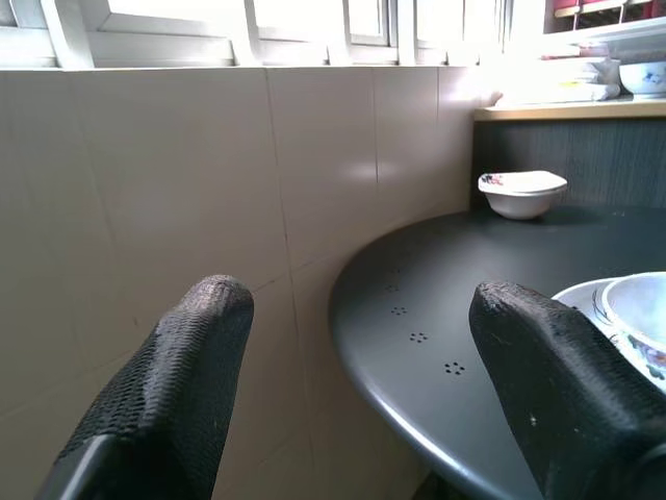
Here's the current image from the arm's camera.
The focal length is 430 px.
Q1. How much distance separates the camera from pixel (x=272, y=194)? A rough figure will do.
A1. Maybe 46 centimeters.

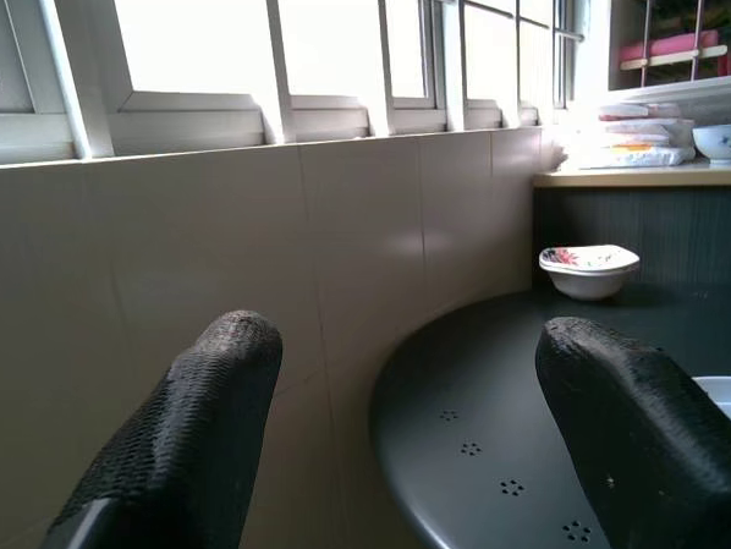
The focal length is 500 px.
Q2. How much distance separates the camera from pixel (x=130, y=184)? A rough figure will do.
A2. Maybe 35 centimeters.

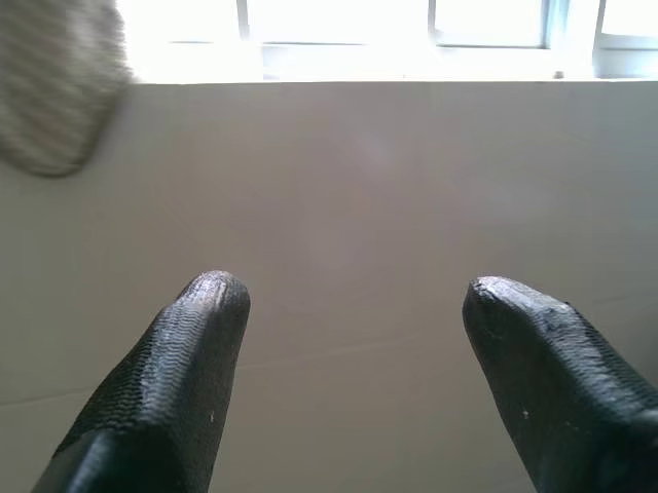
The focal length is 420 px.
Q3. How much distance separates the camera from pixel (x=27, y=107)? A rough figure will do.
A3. Maybe 25 centimeters.

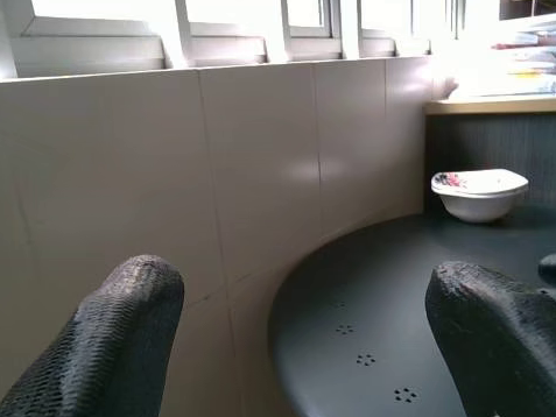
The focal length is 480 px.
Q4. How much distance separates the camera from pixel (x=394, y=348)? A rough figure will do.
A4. Maybe 39 centimeters.

